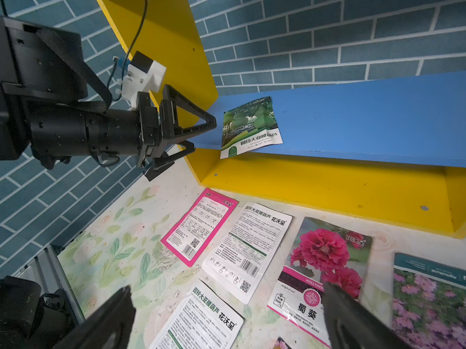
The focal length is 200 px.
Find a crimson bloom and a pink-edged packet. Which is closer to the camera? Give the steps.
Crimson bloom: pixel (323, 247), depth ~ 34.5 cm
Pink-edged packet: pixel (188, 238), depth ~ 45.3 cm
Comparison: 34.5 < 45.3
Closer to the camera: crimson bloom
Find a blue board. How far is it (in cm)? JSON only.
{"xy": [424, 120], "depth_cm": 27.4}
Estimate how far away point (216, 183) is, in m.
0.536
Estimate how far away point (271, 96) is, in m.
0.459
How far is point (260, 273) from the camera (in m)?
0.352
